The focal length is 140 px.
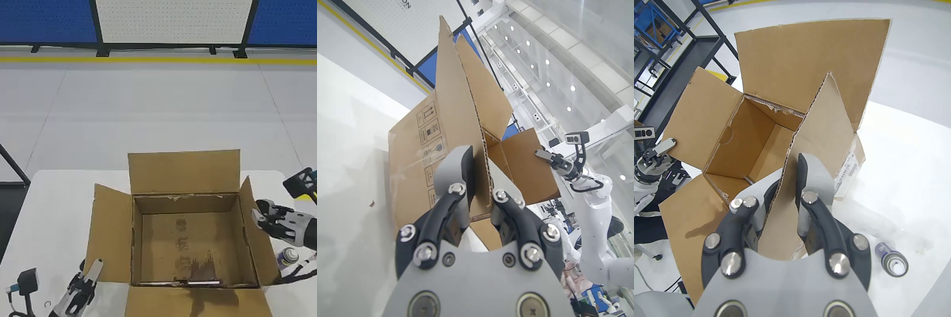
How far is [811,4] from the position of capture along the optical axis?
5.683ft

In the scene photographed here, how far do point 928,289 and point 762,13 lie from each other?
122.42 inches

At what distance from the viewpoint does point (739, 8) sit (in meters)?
2.415

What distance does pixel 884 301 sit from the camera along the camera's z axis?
0.301 m

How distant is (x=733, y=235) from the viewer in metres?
0.067

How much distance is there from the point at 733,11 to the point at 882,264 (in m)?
3.849

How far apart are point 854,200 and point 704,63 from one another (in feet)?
3.181

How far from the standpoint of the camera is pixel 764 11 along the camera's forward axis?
6.783 ft

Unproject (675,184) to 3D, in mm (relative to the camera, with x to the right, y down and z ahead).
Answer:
(-1309, 298, 1579)

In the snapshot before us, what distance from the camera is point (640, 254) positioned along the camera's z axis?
4.992 feet

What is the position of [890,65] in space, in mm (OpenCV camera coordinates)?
(805, -758, 1137)

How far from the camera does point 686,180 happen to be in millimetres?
1680

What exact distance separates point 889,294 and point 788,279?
42.3 cm

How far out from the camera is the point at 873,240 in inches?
13.60

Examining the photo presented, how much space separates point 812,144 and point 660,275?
2.177 metres

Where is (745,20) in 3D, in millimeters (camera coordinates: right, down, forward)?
(-756, -2177, 2174)

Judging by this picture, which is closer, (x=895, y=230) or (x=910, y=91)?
(x=895, y=230)

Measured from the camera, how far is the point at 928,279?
0.932 ft

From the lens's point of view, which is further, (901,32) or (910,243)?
(901,32)

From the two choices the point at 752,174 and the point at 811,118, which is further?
the point at 752,174

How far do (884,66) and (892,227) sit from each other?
1.335 m

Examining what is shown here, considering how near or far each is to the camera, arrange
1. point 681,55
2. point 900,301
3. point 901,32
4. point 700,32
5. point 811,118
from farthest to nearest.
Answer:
point 700,32, point 901,32, point 681,55, point 900,301, point 811,118

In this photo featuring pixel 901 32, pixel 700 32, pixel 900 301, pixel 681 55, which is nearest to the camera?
pixel 900 301
